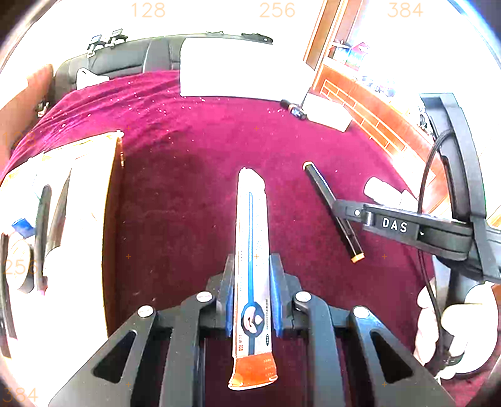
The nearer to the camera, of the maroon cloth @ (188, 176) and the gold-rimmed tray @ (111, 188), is the gold-rimmed tray.
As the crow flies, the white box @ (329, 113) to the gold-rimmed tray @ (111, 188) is 41.5 cm.
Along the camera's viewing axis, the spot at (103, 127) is 23.0 cm out.
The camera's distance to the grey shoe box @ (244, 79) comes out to 32.1 cm.
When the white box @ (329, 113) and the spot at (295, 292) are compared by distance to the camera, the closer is the spot at (295, 292).
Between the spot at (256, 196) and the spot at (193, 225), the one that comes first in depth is the spot at (256, 196).
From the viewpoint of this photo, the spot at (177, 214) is 17.3 cm away.
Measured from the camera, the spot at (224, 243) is 16.7 cm away.
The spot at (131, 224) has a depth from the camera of 15.5 cm.
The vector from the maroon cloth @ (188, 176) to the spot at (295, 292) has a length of 17.1 cm.
